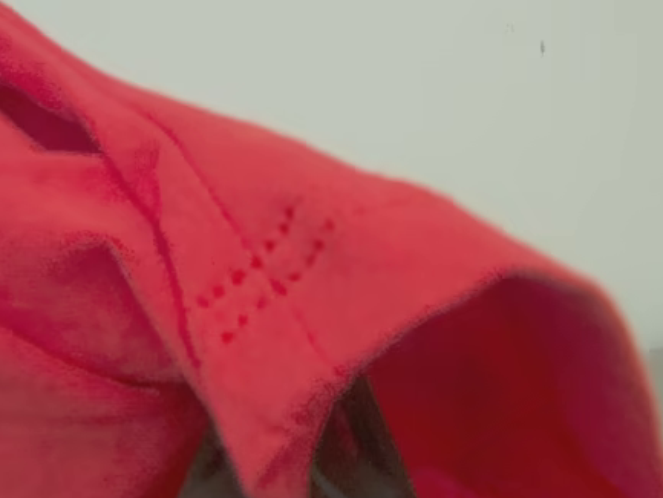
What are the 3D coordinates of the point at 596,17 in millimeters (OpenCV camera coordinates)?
(172, -148, 529)

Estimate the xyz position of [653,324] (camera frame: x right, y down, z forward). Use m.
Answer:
(0.258, 0.062, 0.629)

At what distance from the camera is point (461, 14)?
0.509 m

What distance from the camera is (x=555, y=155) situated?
55.9 centimetres

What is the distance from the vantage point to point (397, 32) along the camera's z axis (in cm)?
50.4

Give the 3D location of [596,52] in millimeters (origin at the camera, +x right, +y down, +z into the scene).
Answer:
(176, -128, 538)

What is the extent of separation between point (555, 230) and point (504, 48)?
0.140m

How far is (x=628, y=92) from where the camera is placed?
0.554 metres

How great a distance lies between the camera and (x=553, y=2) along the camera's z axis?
1.705 ft

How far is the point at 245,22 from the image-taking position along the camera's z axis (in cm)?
48.0

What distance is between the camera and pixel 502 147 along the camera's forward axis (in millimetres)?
548

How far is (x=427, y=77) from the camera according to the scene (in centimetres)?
51.9

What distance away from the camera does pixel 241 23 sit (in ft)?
1.575
